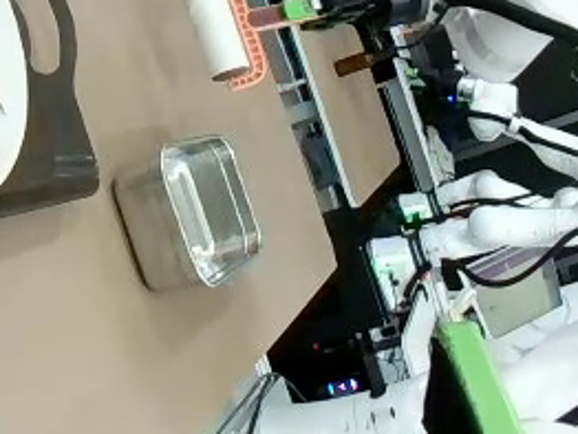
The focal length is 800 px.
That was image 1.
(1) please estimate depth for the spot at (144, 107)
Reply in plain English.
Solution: The scene depth at the spot at (144, 107) is 77 centimeters.
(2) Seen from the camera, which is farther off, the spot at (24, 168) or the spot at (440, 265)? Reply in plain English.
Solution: Out of the spot at (24, 168) and the spot at (440, 265), the one further from the camera is the spot at (440, 265).
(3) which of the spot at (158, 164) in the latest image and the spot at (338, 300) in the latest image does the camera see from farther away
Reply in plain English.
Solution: Out of the spot at (158, 164) in the latest image and the spot at (338, 300) in the latest image, the one further from the camera is the spot at (338, 300) in the latest image.
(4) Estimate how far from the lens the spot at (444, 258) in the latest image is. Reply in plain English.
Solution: Seen from the camera, the spot at (444, 258) in the latest image lies at a depth of 220 centimeters.
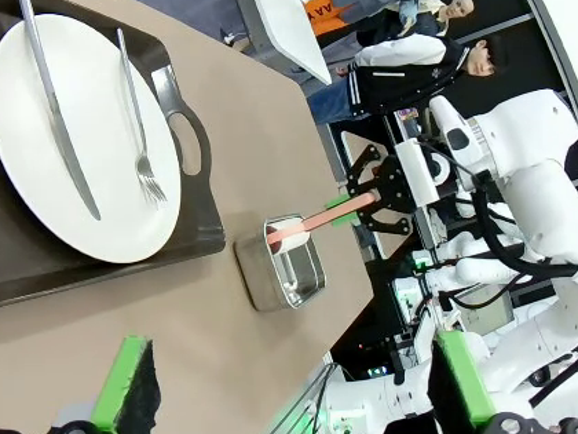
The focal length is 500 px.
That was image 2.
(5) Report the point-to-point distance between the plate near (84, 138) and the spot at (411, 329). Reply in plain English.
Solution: Measured point to point, the plate near (84, 138) and the spot at (411, 329) are 191 centimeters apart.
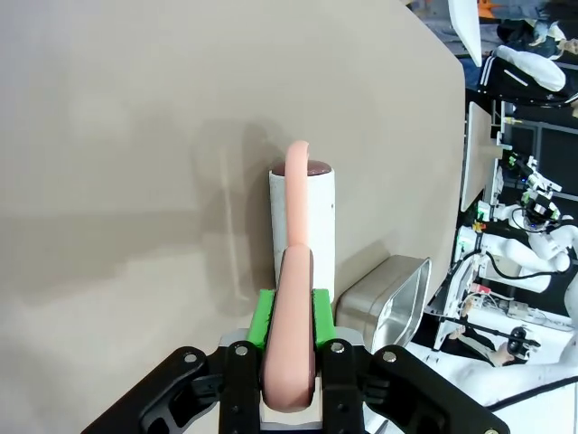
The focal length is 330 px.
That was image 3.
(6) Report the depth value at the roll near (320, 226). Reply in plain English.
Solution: From where the picture was taken, the roll near (320, 226) is about 20 centimeters away.
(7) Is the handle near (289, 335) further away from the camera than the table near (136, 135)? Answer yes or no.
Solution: no
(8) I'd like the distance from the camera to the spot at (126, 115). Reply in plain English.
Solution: From the viewpoint of this photo, the spot at (126, 115) is 14 centimeters away.
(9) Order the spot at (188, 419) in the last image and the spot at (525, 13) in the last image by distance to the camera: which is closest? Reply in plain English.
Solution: Of the two, the spot at (188, 419) in the last image and the spot at (525, 13) in the last image, the one nearest the camera is the spot at (188, 419) in the last image.
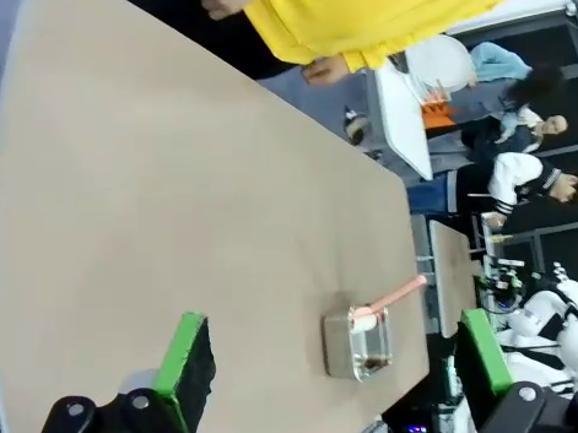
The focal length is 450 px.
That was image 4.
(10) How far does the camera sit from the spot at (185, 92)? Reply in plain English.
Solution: The z-distance from the camera to the spot at (185, 92) is 52 centimeters.
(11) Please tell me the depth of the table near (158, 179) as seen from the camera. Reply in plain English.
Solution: From where the picture was taken, the table near (158, 179) is about 46 centimeters away.
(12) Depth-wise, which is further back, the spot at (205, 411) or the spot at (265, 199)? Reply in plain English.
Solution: Measured from the camera, the farther of the spot at (205, 411) and the spot at (265, 199) is the spot at (265, 199).
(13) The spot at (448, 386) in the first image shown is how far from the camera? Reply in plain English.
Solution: The distance between the lens and the spot at (448, 386) in the first image shown is 14 centimeters.
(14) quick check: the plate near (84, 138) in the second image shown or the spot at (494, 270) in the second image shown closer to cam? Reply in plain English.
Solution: Between the spot at (494, 270) in the second image shown and the plate near (84, 138) in the second image shown, the nearer to the camera turns out to be the plate near (84, 138) in the second image shown.
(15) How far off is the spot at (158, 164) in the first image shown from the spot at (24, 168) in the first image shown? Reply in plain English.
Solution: The spot at (158, 164) in the first image shown lies at a distance from the spot at (24, 168) in the first image shown of about 13 centimeters.
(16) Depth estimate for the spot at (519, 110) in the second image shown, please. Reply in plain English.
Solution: The distance between the lens and the spot at (519, 110) in the second image shown is 57 centimeters.
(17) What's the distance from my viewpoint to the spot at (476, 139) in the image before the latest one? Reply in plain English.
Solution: The distance from the camera to the spot at (476, 139) in the image before the latest one is 161 centimeters.
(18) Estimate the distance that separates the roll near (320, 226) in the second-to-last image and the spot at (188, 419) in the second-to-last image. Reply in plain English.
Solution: The distance from the roll near (320, 226) in the second-to-last image to the spot at (188, 419) in the second-to-last image is 14 centimeters.
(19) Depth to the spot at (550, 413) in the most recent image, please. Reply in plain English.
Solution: The scene depth at the spot at (550, 413) in the most recent image is 9 centimeters.
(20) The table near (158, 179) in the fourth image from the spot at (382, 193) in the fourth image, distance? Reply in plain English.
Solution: Measured in 3D, the distance from the table near (158, 179) in the fourth image to the spot at (382, 193) in the fourth image is 75 centimeters.
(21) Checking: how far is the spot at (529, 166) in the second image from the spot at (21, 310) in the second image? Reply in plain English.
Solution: The straight-line distance between the spot at (529, 166) in the second image and the spot at (21, 310) in the second image is 58 centimeters.
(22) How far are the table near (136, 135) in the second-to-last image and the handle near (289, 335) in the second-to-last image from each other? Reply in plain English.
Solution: The actual distance between the table near (136, 135) in the second-to-last image and the handle near (289, 335) in the second-to-last image is close to 12 centimeters.
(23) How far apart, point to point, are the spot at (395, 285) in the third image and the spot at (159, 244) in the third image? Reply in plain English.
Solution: Measured in 3D, the distance from the spot at (395, 285) in the third image to the spot at (159, 244) in the third image is 27 centimeters.
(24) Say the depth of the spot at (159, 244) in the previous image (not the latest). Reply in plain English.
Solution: The scene depth at the spot at (159, 244) in the previous image (not the latest) is 17 centimeters.
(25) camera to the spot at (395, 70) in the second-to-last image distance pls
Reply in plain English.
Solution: The spot at (395, 70) in the second-to-last image lies at roughly 37 centimeters from the camera.
